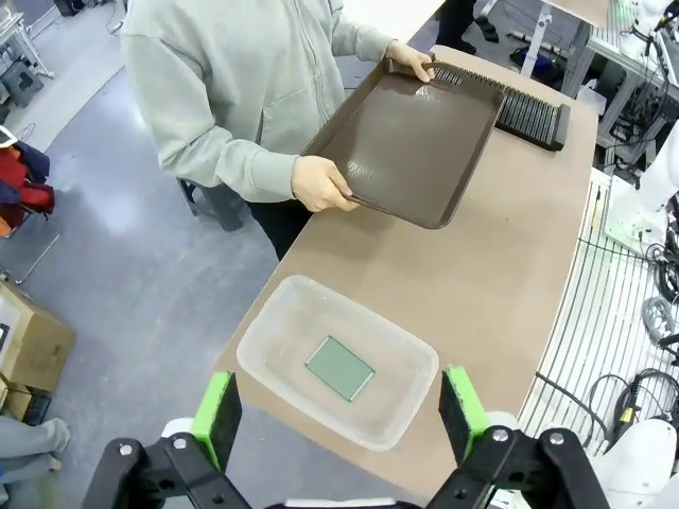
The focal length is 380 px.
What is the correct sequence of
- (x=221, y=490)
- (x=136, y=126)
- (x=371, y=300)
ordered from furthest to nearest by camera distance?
(x=136, y=126), (x=371, y=300), (x=221, y=490)

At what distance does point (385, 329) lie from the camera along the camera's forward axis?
67.7 centimetres

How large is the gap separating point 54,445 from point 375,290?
1.840m

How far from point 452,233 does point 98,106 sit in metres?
2.970

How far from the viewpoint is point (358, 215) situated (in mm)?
876

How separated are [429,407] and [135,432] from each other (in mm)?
1490

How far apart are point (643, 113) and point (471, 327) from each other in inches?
89.18

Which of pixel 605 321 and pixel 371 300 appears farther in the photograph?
pixel 605 321

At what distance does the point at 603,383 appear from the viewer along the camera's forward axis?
787 millimetres

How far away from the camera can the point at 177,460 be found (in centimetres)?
8.7

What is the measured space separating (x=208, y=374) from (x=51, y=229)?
1577 millimetres

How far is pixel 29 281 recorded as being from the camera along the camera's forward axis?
189.5 cm

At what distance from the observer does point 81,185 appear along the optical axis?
2.154 m

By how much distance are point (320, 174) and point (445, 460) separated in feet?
1.875

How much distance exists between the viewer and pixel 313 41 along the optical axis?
25.89 inches

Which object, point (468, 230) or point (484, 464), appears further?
point (468, 230)

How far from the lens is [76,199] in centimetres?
210.8

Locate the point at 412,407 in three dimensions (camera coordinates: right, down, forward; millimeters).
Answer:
(124, 256, 620)

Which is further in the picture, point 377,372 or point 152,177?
point 152,177

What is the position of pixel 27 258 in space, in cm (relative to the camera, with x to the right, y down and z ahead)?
(-212.5, -0.9, 197.3)

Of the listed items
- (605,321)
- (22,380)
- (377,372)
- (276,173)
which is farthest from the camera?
(22,380)

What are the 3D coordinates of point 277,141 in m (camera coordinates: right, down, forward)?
(-0.129, -0.241, 0.750)

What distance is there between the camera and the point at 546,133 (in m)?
0.924
